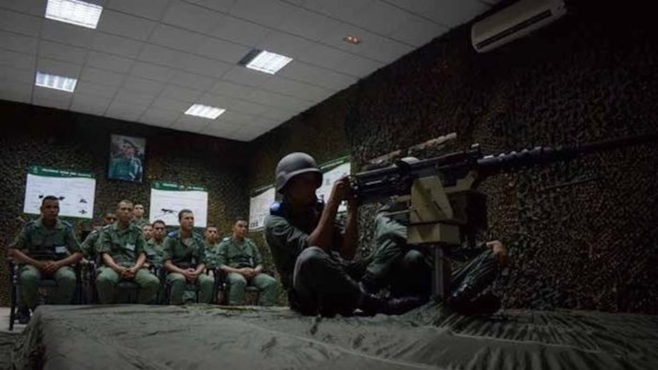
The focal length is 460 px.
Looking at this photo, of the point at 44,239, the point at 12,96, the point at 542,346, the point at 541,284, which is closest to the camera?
the point at 542,346

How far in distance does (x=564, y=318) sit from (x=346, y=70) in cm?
386

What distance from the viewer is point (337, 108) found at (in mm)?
6035

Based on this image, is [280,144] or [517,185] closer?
[517,185]

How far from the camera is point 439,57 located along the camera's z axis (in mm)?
4539

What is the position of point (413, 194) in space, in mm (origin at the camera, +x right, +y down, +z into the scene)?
(405, 47, 2195)

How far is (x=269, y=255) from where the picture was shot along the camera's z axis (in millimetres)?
7141

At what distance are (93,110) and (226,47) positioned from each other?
3.14m

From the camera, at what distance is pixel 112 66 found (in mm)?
5301

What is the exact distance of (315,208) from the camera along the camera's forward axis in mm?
2574

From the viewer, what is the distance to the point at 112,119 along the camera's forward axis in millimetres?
7152

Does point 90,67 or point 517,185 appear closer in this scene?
point 517,185

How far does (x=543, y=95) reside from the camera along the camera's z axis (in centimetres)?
356

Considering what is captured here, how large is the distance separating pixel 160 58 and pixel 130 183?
2.81 m

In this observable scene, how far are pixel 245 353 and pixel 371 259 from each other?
1661mm

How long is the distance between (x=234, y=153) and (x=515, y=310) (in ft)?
19.6

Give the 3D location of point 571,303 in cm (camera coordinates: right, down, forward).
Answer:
(167, 82, 317)

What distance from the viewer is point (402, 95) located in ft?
16.2

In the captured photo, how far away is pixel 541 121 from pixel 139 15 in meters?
3.63

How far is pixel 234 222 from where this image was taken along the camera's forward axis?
7922 mm

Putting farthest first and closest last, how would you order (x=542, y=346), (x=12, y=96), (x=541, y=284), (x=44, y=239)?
(x=12, y=96) > (x=44, y=239) > (x=541, y=284) > (x=542, y=346)

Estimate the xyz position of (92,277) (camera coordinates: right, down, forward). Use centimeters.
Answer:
(-229, 89, 446)

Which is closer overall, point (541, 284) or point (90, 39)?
point (541, 284)
